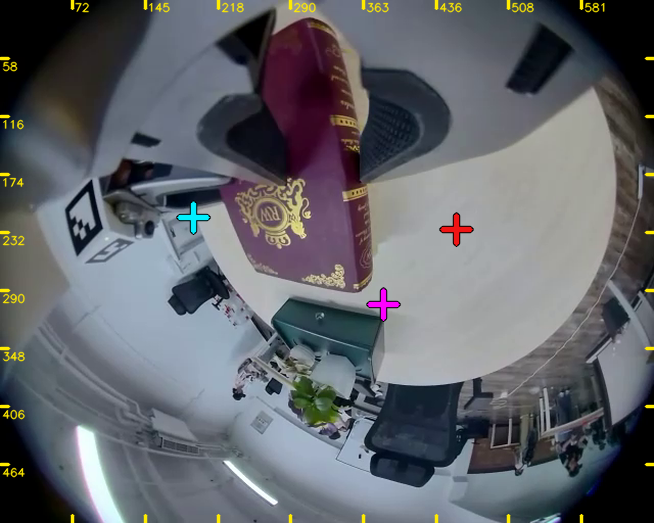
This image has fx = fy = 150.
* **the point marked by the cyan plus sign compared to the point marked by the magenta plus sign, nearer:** The point marked by the magenta plus sign
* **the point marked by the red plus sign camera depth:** 14.7 cm
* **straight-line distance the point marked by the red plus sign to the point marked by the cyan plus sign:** 269.8 cm
